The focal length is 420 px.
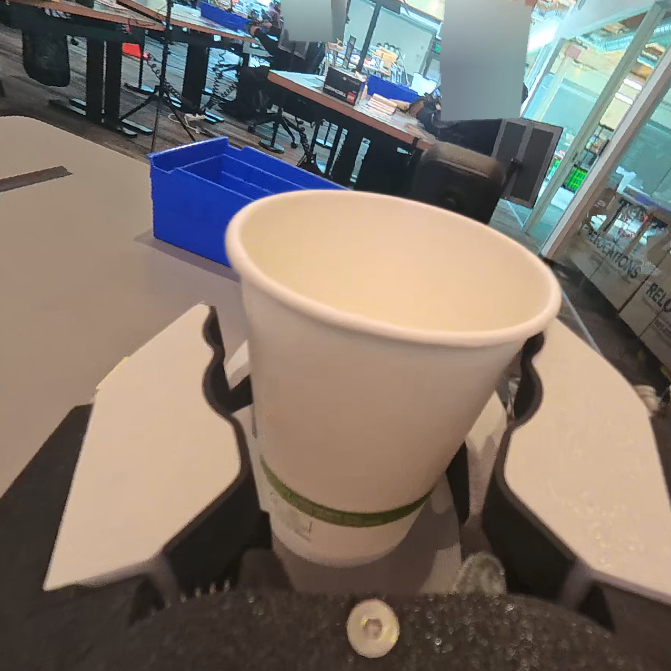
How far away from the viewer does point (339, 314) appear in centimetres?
8.9

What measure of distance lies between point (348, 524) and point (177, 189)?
48.7 cm

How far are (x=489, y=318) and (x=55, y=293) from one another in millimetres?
431

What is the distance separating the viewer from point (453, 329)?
143 mm

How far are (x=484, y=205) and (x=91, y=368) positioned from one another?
0.329 meters

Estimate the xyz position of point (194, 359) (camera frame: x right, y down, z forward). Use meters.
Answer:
(-0.031, 0.006, 0.101)

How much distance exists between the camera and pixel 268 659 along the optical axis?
0.047 meters

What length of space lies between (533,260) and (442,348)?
0.171 ft

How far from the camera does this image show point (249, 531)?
7.8cm

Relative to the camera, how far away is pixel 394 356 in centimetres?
9.0

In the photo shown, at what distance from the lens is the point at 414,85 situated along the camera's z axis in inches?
163.36

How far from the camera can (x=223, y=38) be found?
360.3 centimetres

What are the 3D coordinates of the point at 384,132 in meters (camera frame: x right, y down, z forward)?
(0.206, -0.787, 1.641)

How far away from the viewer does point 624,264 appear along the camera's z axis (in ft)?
10.007

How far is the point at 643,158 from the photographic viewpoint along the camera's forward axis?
3.077m

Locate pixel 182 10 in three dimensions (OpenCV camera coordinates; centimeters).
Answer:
(-113.4, -248.4, 339.7)
